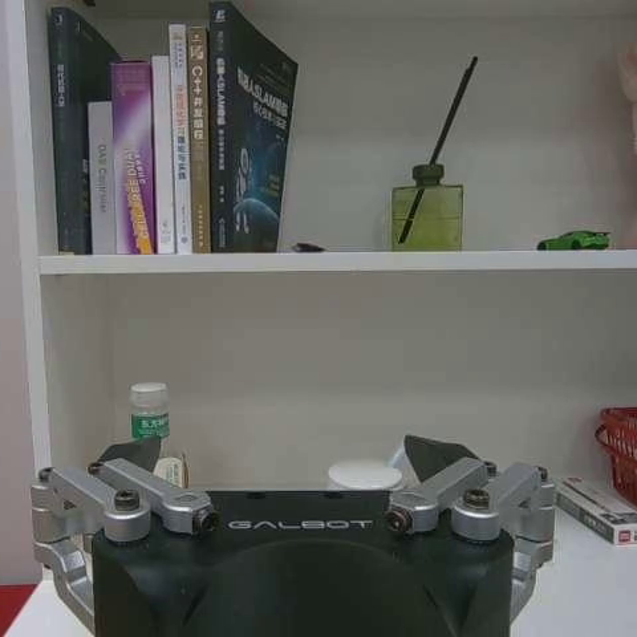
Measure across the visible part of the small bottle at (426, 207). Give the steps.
Actual span ≈ 8.9 cm
Edge pixels: (392, 207), (462, 207)
Apparent span = 462 - 392 = 70 px
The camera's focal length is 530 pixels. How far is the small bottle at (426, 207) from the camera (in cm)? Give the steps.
Distance from the camera = focal length × actual span / apparent span = 530 × 8.9 / 70 = 67.4 cm
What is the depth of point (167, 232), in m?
0.570
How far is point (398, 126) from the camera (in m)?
0.735
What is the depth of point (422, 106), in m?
0.732
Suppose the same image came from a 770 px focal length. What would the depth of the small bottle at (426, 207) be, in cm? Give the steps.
Distance from the camera = focal length × actual span / apparent span = 770 × 8.9 / 70 = 97.9 cm
